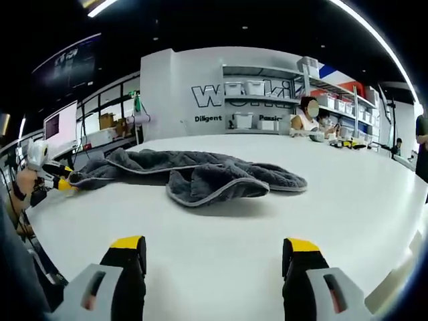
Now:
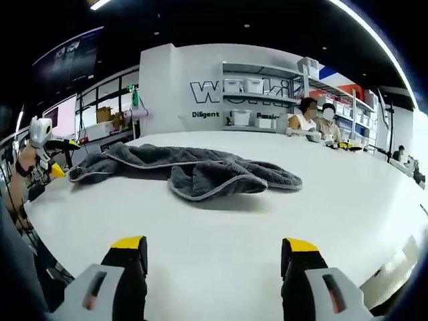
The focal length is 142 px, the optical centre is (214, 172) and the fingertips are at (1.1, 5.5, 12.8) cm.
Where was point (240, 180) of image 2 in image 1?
[239, 183]
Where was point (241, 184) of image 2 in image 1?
[241, 187]
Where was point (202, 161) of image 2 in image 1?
[200, 165]
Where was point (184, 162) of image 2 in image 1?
[182, 167]
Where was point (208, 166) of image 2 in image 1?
[207, 170]
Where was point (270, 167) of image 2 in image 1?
[272, 169]
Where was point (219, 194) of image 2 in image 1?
[217, 199]
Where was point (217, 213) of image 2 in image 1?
[216, 218]
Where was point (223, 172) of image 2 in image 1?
[222, 175]
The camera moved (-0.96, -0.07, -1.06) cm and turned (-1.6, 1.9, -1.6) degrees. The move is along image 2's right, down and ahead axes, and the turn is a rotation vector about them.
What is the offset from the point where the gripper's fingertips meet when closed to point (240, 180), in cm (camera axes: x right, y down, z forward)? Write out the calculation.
Same point in image 1: (239, 183)
Lens distortion: small
Without the rotation = (239, 183) rotated by (1.6, -1.9, 1.6) degrees = (234, 180)
Shift in x = 234 − 240 = -6 px, too small to triangulate
Estimated depth ≈ 19.7 cm
Right of the camera = (x − centre x) × depth ÷ focal length = (240 − 214) × 19.7 ÷ 142 = 3.6 cm
Down from the camera = (y − centre y) × depth ÷ focal length = (180 − 172) × 19.7 ÷ 142 = 1.1 cm
Offset = (right, down, depth) − fingertips = (3.6, 1.1, 19.7) − (1.1, 5.5, 12.8) = (2.5, -4.4, 6.9) cm
Would closing now pinch that exact spot? no
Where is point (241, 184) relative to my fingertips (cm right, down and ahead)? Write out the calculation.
Same point in image 1: (241, 187)
Lens distortion: small
Without the rotation = (241, 187) rotated by (1.6, -1.9, 1.6) degrees = (236, 184)
Shift in x = 236 − 241 = -5 px, too small to triangulate
Estimated depth ≈ 20.1 cm
Right of the camera = (x − centre x) × depth ÷ focal length = (241 − 214) × 20.1 ÷ 142 = 3.8 cm
Down from the camera = (y − centre y) × depth ÷ focal length = (184 − 172) × 20.1 ÷ 142 = 1.7 cm
Offset = (right, down, depth) − fingertips = (3.8, 1.7, 20.1) − (1.1, 5.5, 12.8) = (2.7, -3.8, 7.3) cm
Would closing now pinch that exact spot? no
